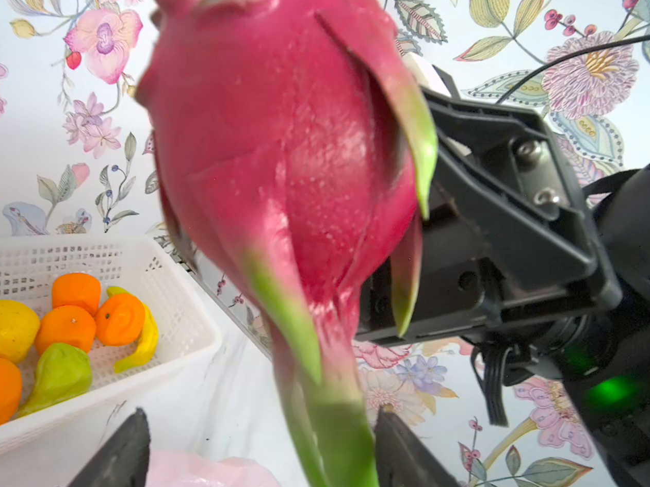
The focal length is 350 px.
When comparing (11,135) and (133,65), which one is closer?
(11,135)

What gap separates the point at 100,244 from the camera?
1.709 feet

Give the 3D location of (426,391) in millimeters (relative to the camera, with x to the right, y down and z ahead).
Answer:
(167, 241, 648)

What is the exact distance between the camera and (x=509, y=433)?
606 mm

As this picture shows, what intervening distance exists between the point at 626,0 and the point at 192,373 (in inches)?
29.73

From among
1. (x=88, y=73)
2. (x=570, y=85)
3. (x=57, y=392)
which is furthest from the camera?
(x=570, y=85)

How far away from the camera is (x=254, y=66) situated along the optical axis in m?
0.072

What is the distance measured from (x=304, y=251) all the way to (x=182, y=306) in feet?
1.630

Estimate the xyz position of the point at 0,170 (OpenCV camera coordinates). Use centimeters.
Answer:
(-42.6, -9.0, 38.6)

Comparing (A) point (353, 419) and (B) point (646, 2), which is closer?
(A) point (353, 419)

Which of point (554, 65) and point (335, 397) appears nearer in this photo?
point (335, 397)

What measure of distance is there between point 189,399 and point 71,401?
0.675 ft

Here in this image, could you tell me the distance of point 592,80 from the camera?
1.687ft

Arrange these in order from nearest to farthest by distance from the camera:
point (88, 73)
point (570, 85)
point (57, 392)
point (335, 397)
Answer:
point (335, 397) < point (57, 392) < point (88, 73) < point (570, 85)

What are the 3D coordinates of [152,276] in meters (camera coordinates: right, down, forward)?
(-0.294, 0.054, 0.549)

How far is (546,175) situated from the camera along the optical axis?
0.134 meters

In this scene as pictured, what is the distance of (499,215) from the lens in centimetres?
11.3

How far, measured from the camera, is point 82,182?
1.625 ft

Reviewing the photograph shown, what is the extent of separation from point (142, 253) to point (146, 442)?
54.9 centimetres

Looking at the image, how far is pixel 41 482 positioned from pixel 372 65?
0.490 m

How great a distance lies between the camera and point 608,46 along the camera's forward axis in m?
0.496

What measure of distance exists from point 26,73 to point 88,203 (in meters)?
0.215

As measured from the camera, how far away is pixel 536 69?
0.533m
